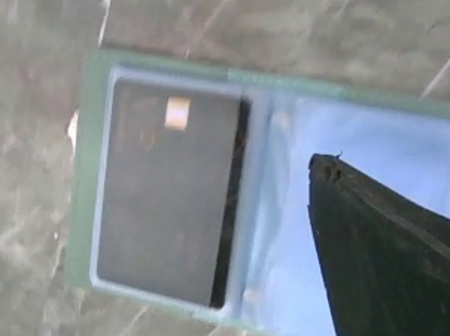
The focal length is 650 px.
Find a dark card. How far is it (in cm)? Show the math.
Position in the image: (167, 192)
Edge pixels: (155, 294), (183, 89)
Size in the image = sqrt((183 - 155)^2 + (294 - 89)^2) = 207 px
Actual size: about 8.8 cm
Distance = focal length * actual size / size in the image = 650 * 8.8 / 207 = 27.6 cm
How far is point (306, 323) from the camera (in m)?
0.249
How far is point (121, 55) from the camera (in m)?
0.264
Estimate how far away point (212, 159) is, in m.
0.251
